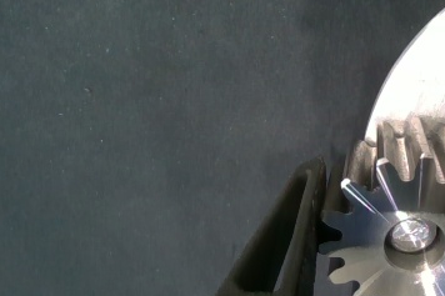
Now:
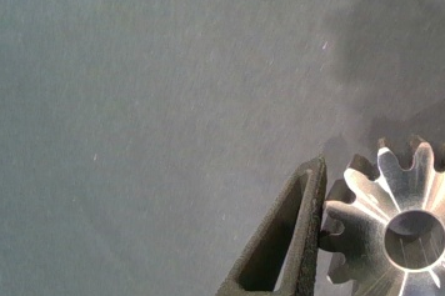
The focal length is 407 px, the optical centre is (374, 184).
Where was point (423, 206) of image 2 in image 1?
moved
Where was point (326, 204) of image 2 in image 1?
on the gripper
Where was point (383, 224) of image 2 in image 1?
moved
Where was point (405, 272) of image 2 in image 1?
moved
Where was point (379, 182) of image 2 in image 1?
moved
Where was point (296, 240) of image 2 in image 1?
on the gripper
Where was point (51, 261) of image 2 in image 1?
out of view
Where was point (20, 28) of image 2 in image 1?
out of view
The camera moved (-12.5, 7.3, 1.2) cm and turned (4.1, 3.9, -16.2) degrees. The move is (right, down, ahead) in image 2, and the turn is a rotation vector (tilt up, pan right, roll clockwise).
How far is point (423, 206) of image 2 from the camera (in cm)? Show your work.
Same point in image 1: it moved, so can't triangulate
Depth by eye ~ 10.6 cm
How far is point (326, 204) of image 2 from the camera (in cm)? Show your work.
Same point in image 1: it moves with the camera, so can't triangulate
Depth by eye ~ 10.8 cm
